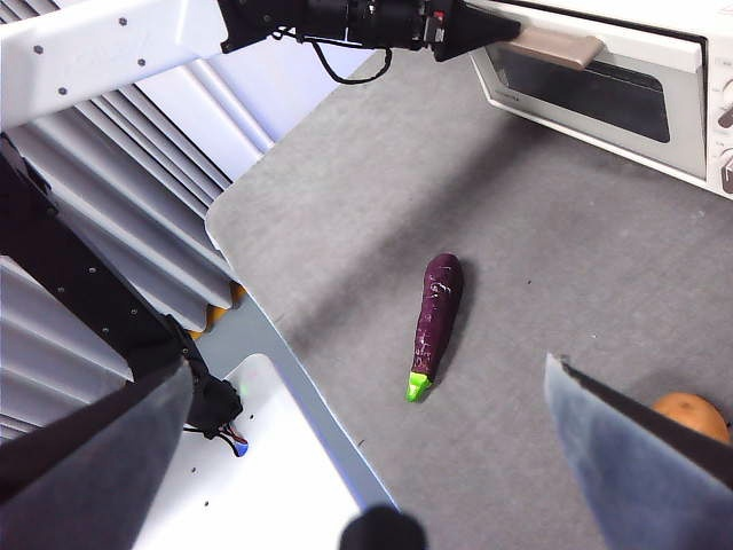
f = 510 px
Identify the one closer to the camera: point 717,229 or point 266,226. Answer in a sentence.
Answer:
Between point 717,229 and point 266,226, the one more in the foreground is point 717,229.
Depth of point 148,287 from the viewer? Answer in a sentence.
Answer:
The image puts point 148,287 at a depth of 172 centimeters.
Taking depth into account, what's the distance between point 266,226 and point 84,319? Tell me briefly.
Answer:
Straight-line distance, point 266,226 to point 84,319: 36 centimeters.
Estimate how far point 10,406 lies from point 620,477 in the physical scene. Answer in a sentence.
Answer:
The segment joining point 620,477 and point 10,406 has a length of 192 centimeters.
From where the camera is, is point 624,351 the more distant one compared to point 620,477? (Y/N)
Answer:
Y
Is it the case that point 84,319 lies farther from the camera than point 10,406? (Y/N)
Answer:
N
